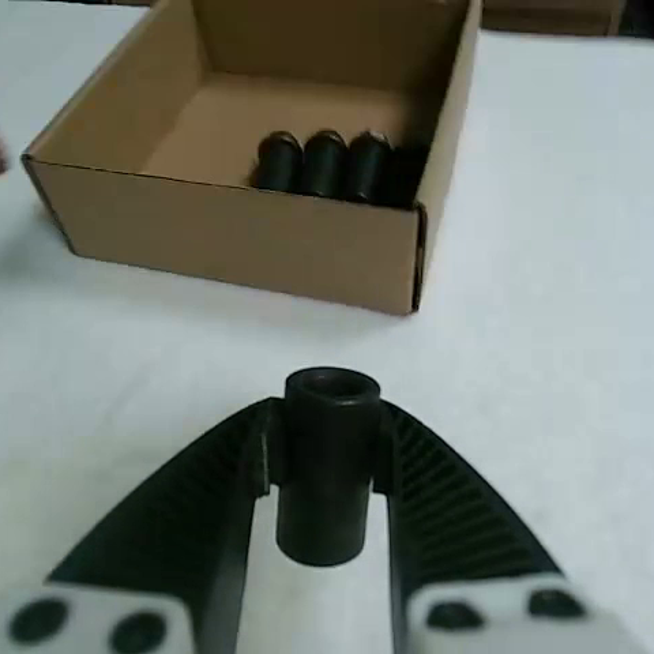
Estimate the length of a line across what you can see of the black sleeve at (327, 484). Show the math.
Real size ≈ 4.3 cm
Endpoints: (321, 565), (337, 368)
Size in the image = √((337 - 321)² + (565 - 368)²) = 198 px
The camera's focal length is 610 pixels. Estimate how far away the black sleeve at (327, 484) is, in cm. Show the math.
Depth = focal length × real size / size in the image = 610 × 4.3 / 198 = 13.2 cm
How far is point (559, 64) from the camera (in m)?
0.352
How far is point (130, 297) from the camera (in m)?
0.260
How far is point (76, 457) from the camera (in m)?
0.212
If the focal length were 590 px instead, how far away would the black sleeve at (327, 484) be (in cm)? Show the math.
Depth = focal length × real size / size in the image = 590 × 4.3 / 198 = 12.8 cm
